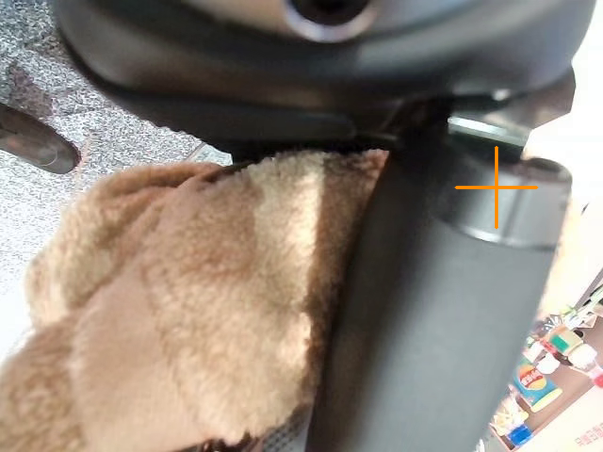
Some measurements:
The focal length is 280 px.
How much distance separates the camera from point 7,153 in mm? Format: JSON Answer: {"result_mm": 479}
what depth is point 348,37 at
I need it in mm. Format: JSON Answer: {"result_mm": 42}
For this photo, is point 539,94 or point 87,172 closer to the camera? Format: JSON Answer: {"result": "point 539,94"}
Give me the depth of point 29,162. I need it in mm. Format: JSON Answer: {"result_mm": 488}
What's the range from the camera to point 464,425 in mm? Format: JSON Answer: {"result_mm": 66}
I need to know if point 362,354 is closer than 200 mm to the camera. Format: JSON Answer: {"result": true}
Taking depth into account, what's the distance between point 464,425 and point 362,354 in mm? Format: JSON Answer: {"result_mm": 28}
